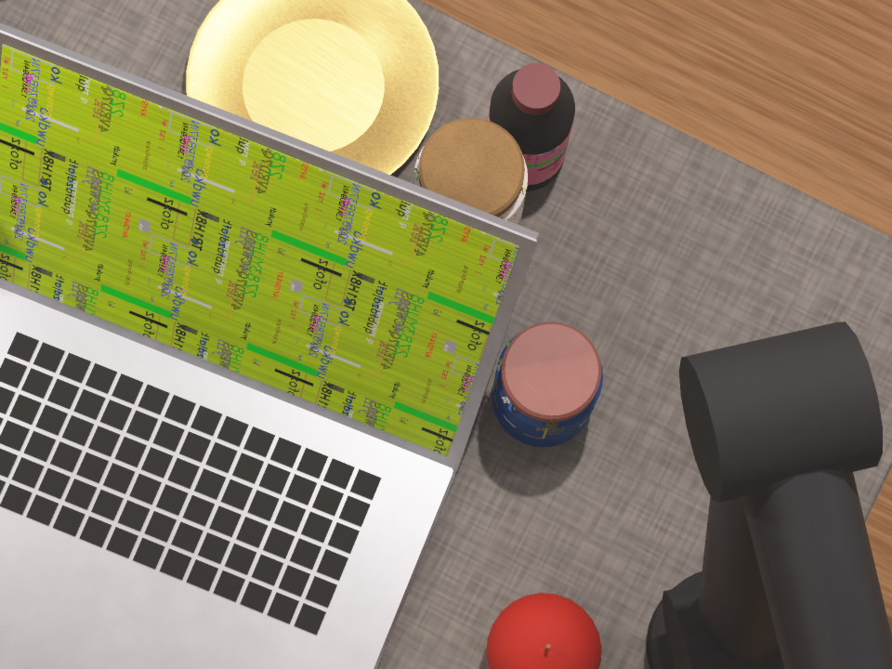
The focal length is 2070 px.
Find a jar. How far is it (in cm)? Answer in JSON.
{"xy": [546, 384], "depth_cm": 129.8}
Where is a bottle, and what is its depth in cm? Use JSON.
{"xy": [535, 118], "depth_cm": 131.2}
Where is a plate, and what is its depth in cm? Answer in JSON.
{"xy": [321, 72], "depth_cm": 143.8}
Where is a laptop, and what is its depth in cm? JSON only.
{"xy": [221, 377], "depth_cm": 138.1}
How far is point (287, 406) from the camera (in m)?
1.378
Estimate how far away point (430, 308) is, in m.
1.279
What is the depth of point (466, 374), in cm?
130.8
